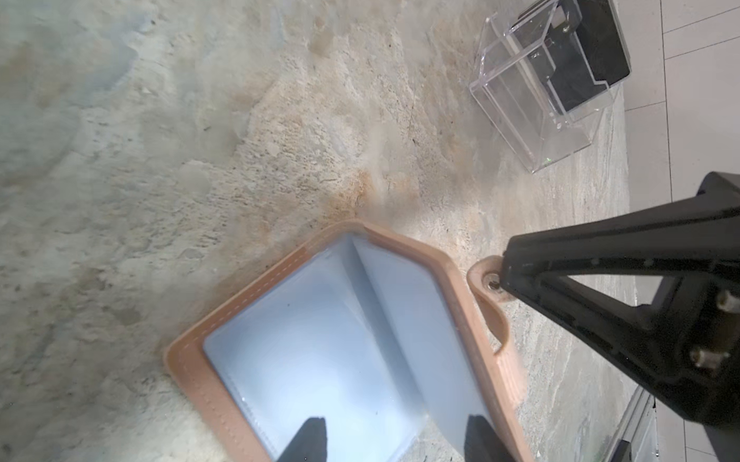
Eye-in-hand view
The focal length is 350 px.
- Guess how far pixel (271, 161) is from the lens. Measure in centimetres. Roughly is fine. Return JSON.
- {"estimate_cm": 14}
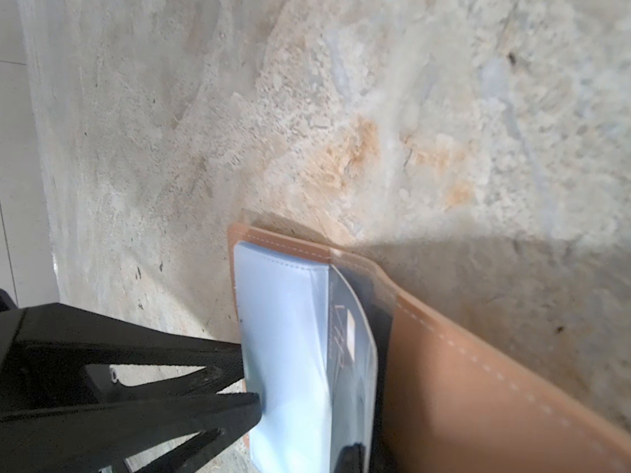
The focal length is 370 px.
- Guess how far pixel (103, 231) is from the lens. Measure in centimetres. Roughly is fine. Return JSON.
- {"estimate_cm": 36}
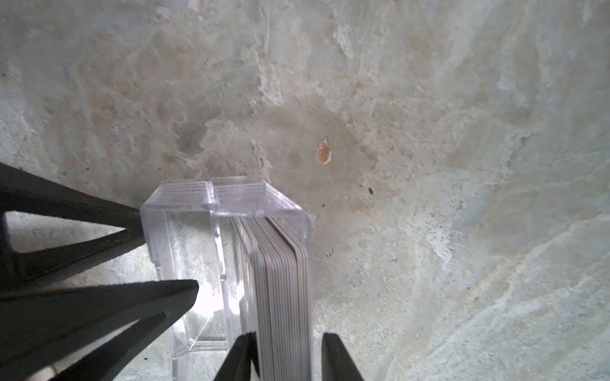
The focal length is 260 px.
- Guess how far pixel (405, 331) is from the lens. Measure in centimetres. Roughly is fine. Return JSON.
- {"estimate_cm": 17}
